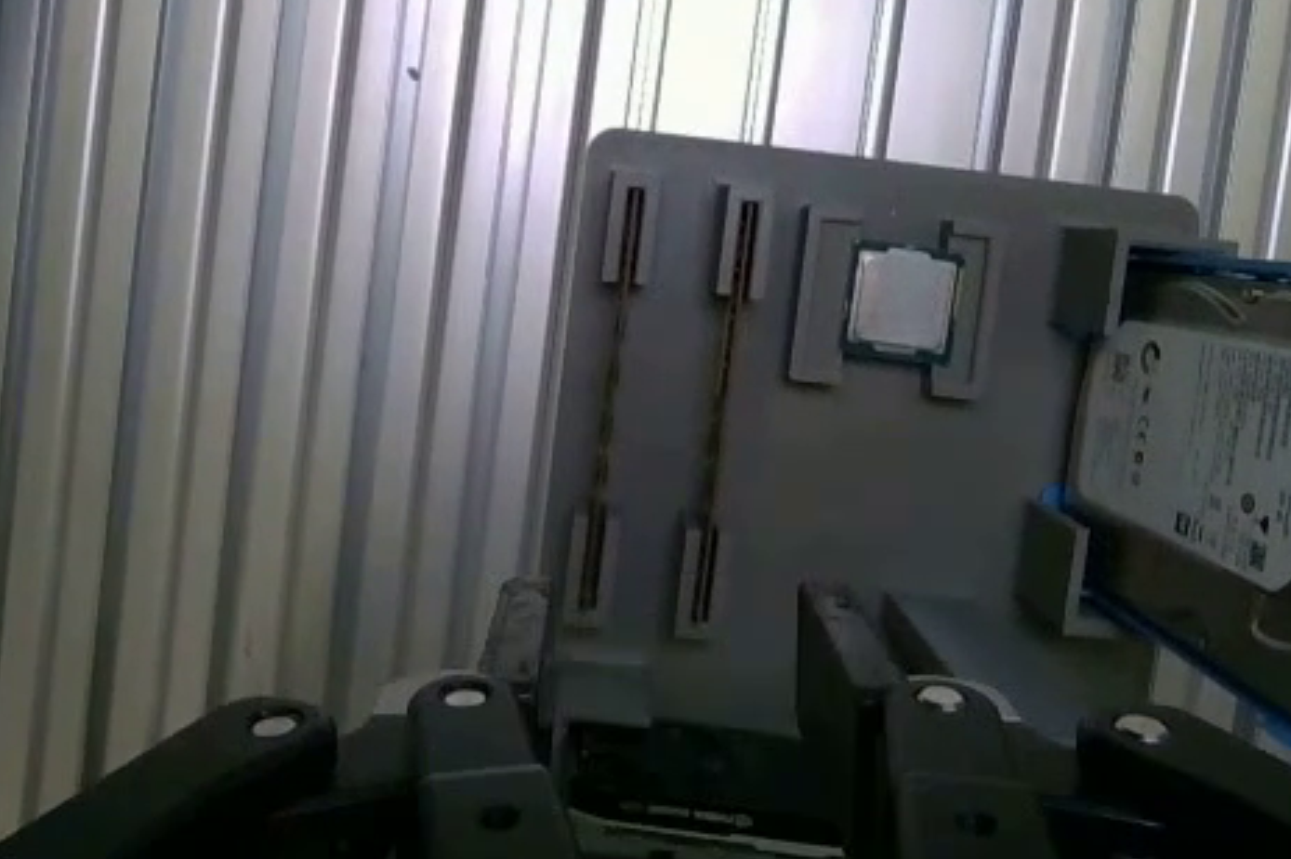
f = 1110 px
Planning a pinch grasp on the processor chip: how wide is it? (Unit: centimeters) 3.3
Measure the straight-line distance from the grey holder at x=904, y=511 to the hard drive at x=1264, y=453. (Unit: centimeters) 12.2
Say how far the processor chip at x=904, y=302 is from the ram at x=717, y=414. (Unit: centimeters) 7.0
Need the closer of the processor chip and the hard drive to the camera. hard drive
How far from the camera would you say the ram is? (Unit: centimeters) 36.3
